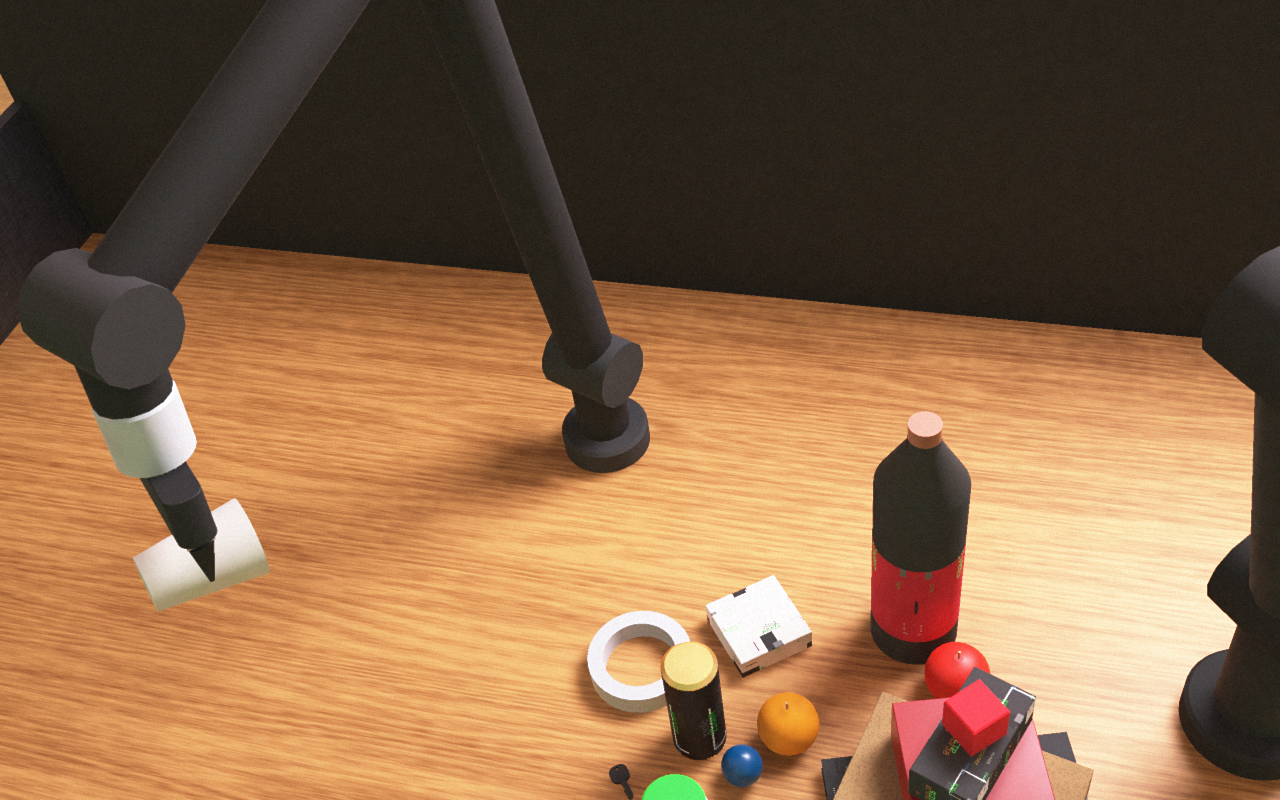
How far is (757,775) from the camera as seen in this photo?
50.81 inches

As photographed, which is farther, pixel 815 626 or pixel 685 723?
pixel 815 626

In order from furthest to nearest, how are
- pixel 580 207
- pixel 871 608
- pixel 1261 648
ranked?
pixel 580 207, pixel 871 608, pixel 1261 648

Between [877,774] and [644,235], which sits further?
[644,235]

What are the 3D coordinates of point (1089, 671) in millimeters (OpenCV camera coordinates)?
(446, 269, 1355)

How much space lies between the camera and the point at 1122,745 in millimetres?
1296

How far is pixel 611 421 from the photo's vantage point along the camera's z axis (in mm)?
1575

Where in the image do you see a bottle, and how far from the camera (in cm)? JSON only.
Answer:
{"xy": [918, 543], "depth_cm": 124.2}

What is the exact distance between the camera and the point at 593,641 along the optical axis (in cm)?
141.6

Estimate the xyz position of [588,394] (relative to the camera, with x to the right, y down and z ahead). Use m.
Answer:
(-0.057, -0.006, 1.521)

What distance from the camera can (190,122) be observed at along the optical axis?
987 mm

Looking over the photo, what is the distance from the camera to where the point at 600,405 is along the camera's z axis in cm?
155.2

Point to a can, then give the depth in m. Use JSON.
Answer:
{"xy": [694, 700], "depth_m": 1.252}

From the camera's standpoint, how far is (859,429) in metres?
1.611

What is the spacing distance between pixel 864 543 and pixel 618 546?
0.272 m

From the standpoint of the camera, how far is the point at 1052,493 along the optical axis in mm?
1514

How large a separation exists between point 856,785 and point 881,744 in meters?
0.047

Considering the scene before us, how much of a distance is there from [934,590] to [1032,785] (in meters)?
0.216

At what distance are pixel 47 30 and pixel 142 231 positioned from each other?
98.7 centimetres
